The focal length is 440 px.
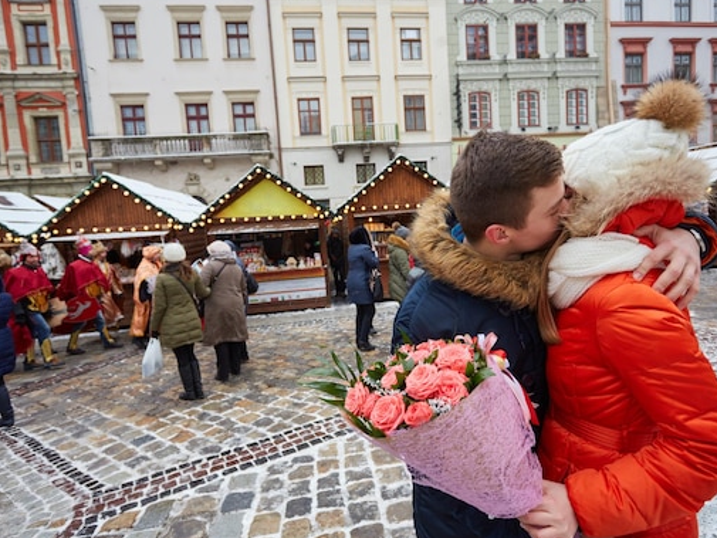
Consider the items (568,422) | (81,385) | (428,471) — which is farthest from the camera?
(81,385)

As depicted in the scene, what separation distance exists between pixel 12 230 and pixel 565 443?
11.6 metres

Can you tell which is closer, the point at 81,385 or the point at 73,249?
the point at 81,385

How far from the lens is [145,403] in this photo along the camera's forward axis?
5.45 m

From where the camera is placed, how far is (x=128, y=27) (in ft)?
67.0

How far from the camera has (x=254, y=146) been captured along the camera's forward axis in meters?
20.7

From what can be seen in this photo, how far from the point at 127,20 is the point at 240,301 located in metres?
20.7

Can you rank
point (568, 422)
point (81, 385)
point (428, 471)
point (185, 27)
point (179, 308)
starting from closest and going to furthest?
point (428, 471), point (568, 422), point (179, 308), point (81, 385), point (185, 27)

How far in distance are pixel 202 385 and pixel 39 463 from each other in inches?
71.8

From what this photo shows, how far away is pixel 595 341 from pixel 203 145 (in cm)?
2161

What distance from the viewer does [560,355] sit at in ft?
3.78

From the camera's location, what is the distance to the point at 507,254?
4.05ft

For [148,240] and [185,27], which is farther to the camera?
[185,27]

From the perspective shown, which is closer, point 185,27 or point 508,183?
point 508,183

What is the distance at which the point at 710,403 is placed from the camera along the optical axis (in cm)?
97

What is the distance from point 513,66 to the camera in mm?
21692

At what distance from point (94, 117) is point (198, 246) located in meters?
12.6

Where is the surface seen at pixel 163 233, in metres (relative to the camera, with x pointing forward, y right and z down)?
(10.34, -4.48, -0.82)

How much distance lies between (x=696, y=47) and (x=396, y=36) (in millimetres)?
16323

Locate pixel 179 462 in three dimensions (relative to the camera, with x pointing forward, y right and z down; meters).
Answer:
(3.93, -1.56, 1.68)

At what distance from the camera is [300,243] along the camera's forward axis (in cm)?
1360

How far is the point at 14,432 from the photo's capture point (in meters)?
4.98

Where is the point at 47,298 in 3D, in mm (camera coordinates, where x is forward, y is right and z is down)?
(7766, -5325, 508)
